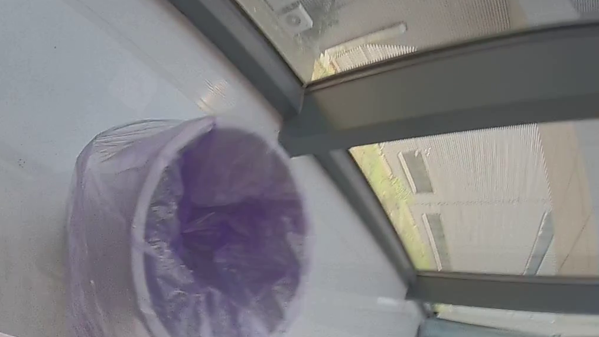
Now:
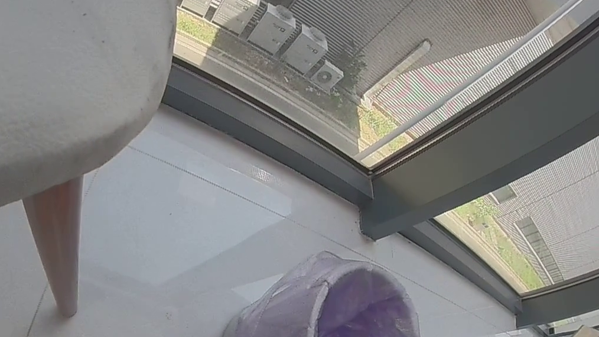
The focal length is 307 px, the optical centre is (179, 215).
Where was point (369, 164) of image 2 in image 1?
[306, 79]
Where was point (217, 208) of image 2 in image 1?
[116, 58]
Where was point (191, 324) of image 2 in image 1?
[48, 179]
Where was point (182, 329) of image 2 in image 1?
[34, 183]
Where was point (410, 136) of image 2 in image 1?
[359, 57]
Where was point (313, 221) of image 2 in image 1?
[227, 111]
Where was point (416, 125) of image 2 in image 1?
[369, 46]
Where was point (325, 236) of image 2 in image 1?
hidden
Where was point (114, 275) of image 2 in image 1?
out of view
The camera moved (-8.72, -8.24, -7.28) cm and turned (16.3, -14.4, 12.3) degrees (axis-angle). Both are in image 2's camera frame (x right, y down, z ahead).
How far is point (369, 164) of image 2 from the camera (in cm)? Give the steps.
Same point in image 1: (306, 79)
Lens distortion: too large to triangulate
Depth by eye ≈ 70.8 cm
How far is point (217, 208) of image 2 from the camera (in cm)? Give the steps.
Same point in image 1: (116, 58)
Lens distortion: too large to triangulate
Depth by eye ≈ 57.6 cm
